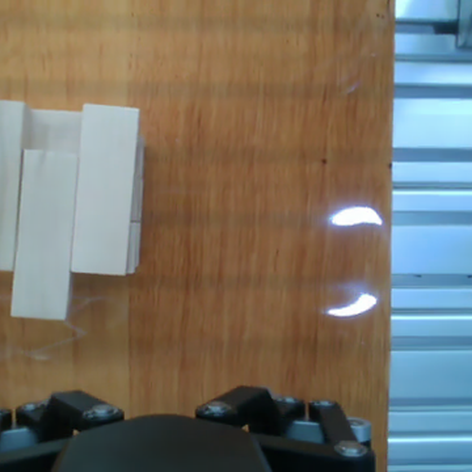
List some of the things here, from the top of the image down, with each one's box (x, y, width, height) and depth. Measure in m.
- light wooden block: [72, 105, 67, 170]; 0.260 m
- light wooden block: [29, 110, 52, 45]; 0.272 m
- light wooden block: [12, 151, 65, 169]; 0.262 m
- light wooden block: [127, 223, 15, 51]; 0.298 m

